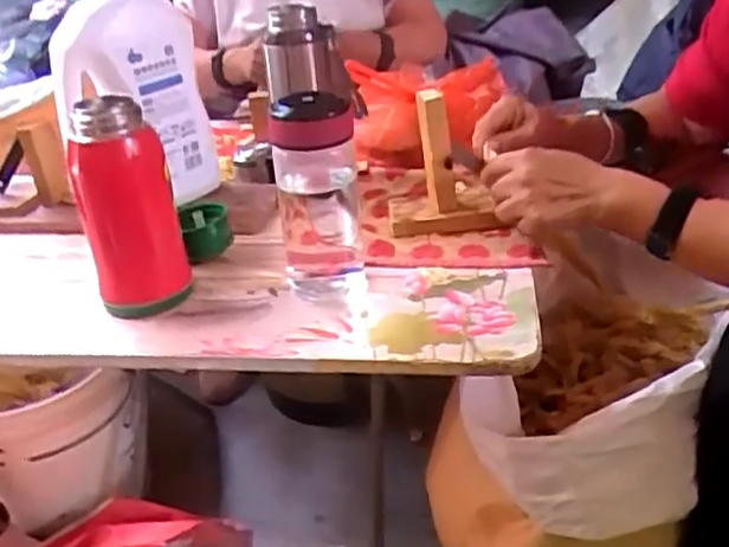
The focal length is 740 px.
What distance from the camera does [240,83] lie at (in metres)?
1.453

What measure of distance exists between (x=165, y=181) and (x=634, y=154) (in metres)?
0.515

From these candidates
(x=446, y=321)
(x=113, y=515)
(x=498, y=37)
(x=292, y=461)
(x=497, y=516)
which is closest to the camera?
(x=446, y=321)

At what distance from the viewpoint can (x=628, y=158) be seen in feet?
2.730

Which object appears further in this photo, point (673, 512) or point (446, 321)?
point (673, 512)

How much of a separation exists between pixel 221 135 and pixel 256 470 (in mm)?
560

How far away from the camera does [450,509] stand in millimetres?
831

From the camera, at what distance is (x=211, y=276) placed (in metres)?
0.738

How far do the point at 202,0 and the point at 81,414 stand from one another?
119.3 cm

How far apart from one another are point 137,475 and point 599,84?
4.969 ft

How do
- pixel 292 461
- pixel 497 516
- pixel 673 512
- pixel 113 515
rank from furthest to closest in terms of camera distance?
pixel 292 461 → pixel 113 515 → pixel 497 516 → pixel 673 512

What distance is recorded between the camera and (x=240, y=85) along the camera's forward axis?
4.791 feet

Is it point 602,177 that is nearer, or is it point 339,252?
point 602,177

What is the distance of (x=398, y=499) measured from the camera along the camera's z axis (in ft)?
3.797

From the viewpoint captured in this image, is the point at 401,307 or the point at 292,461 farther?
the point at 292,461

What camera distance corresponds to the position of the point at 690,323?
33.52 inches

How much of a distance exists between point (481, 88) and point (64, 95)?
0.517 m

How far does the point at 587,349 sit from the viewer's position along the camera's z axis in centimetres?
89.8

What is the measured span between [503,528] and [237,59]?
99.1 cm

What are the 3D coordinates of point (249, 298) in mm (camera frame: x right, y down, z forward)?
(-109, 24, 703)

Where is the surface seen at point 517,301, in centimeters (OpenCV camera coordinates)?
(13.4, 2.4, 64.9)

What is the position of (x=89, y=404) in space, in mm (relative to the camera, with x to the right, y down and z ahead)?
(-399, 190, 1077)

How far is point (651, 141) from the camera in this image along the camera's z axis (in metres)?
0.856
